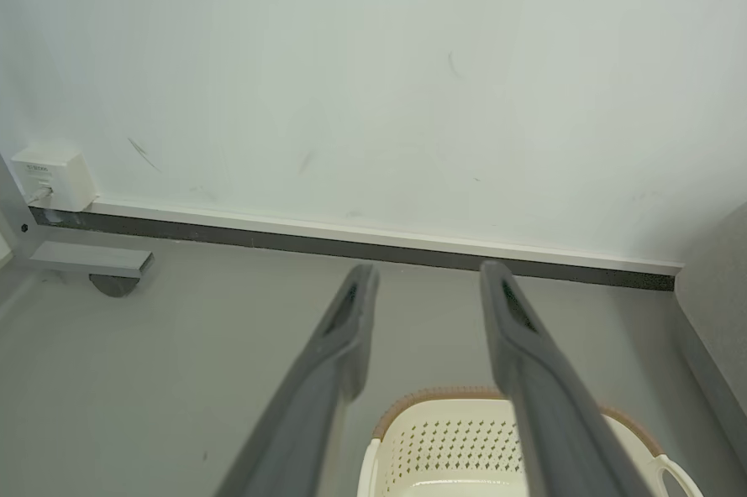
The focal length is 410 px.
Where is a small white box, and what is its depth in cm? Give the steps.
Position in the image: (49, 167)
Opposite edges: (42, 146), (66, 210)
Span in pixels = √((66 - 42)² + (210 - 146)²) = 68 px
Real span ≈ 10.6 cm
Distance from the camera = focal length × real span / span in pixels = 410 × 10.6 / 68 = 63.9 cm
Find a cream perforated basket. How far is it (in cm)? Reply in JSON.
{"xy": [441, 479], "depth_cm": 49.4}
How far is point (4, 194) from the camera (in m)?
0.540
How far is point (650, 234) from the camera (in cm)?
75.4
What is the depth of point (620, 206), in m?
0.717
